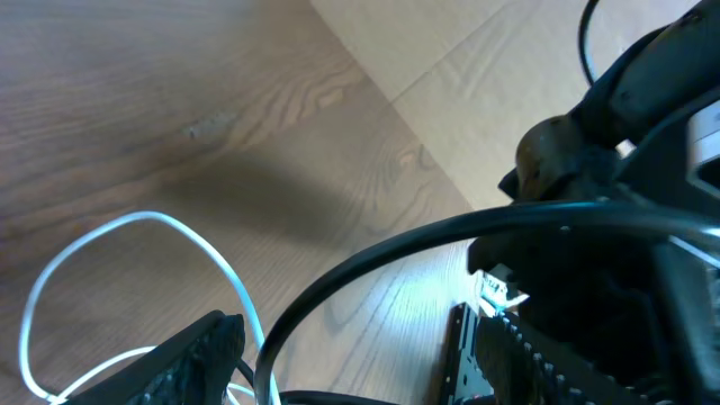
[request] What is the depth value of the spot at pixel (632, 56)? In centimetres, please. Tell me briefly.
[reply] Around 17.7 centimetres.
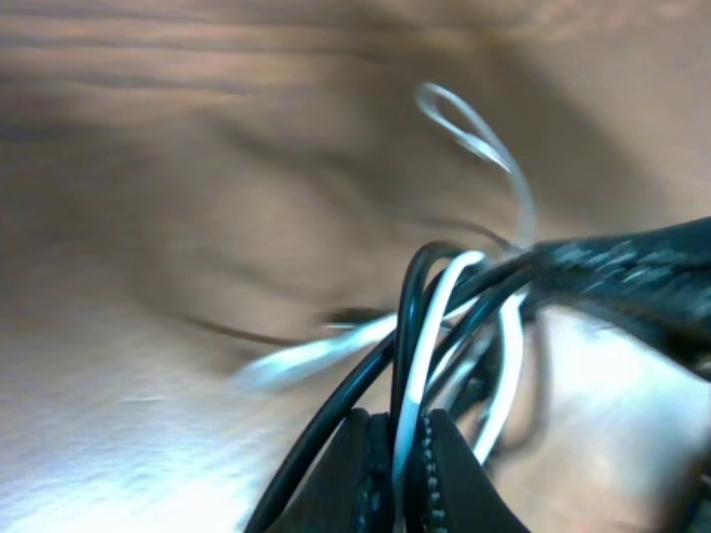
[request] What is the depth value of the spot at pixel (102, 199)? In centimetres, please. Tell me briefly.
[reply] Around 19.3 centimetres.
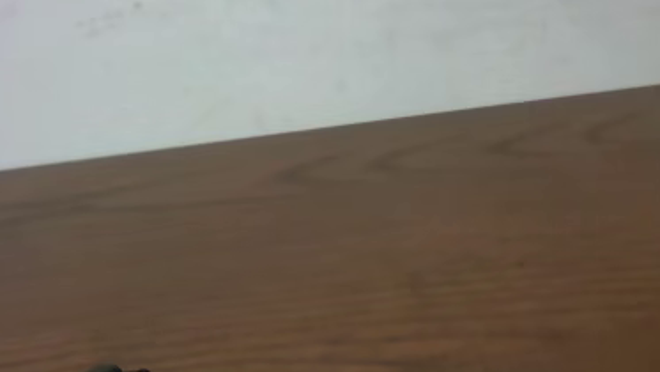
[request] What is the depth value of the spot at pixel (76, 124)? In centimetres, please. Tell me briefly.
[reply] Around 62.1 centimetres.
